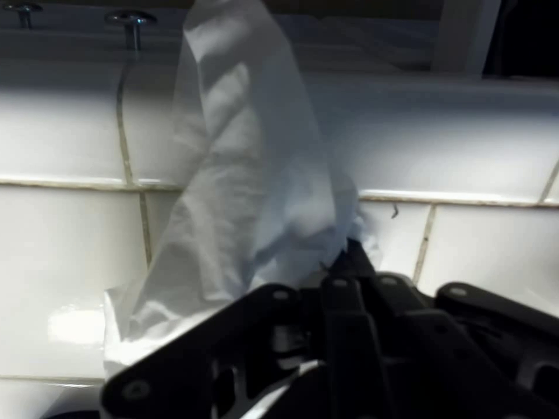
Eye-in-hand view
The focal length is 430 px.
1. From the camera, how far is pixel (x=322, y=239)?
Pixel (x=322, y=239) sits about 0.154 m away.
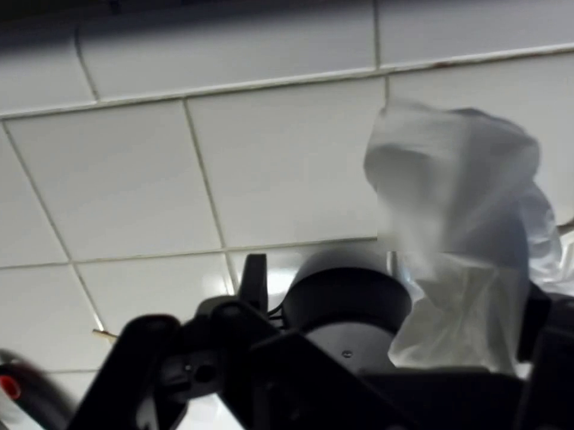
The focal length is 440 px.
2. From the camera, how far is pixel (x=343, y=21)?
Pixel (x=343, y=21) sits about 0.217 m away.
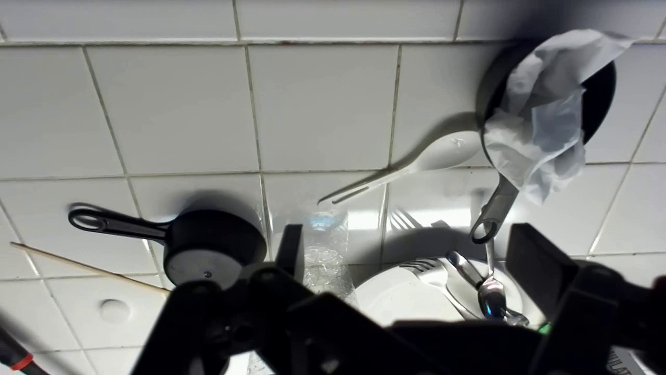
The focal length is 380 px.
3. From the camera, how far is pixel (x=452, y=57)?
Pixel (x=452, y=57) sits about 0.285 m away.
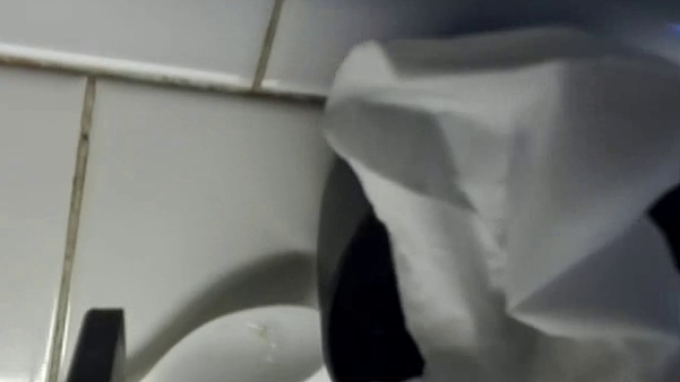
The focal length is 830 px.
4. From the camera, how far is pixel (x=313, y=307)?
Pixel (x=313, y=307) sits about 0.239 m away.
